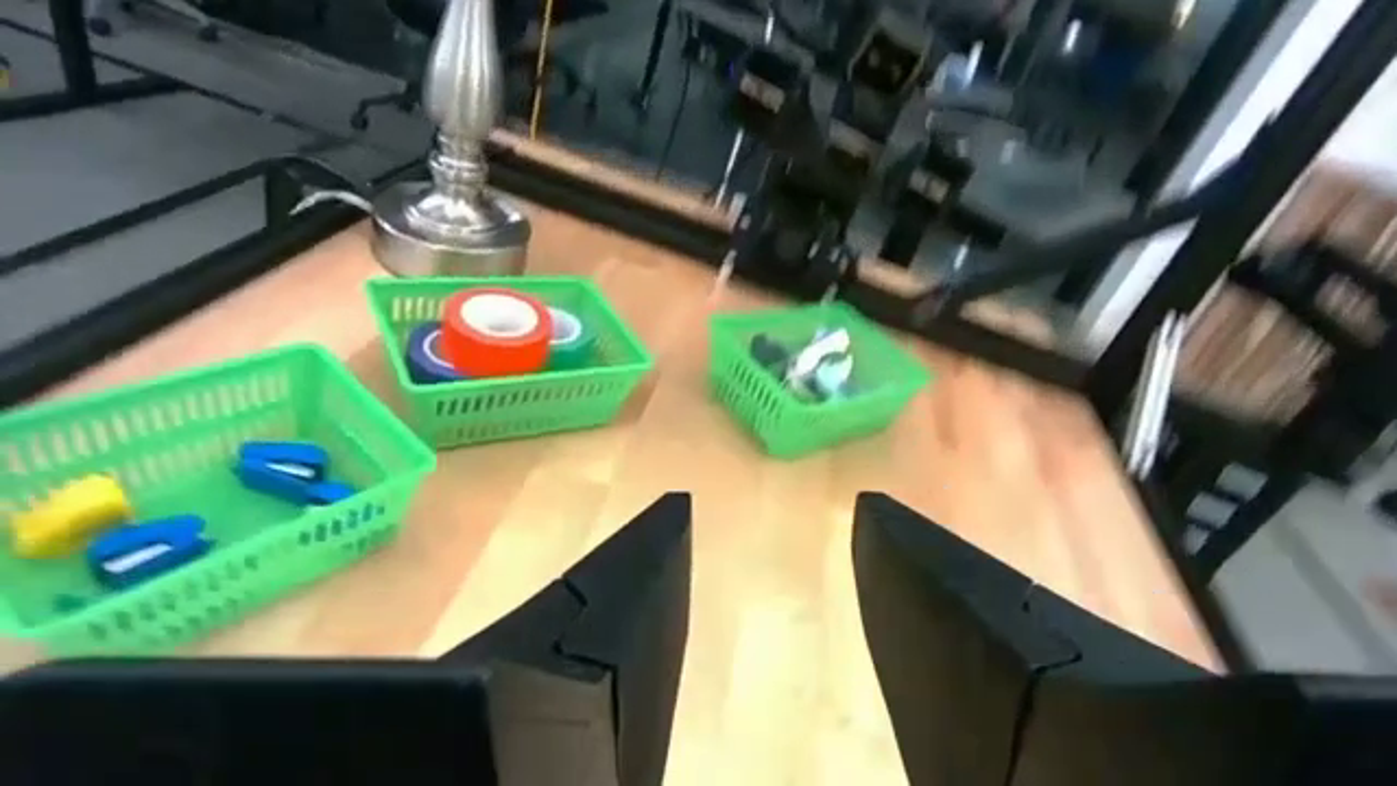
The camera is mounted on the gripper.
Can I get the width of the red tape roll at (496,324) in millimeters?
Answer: 60mm.
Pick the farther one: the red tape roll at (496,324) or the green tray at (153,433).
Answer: The red tape roll.
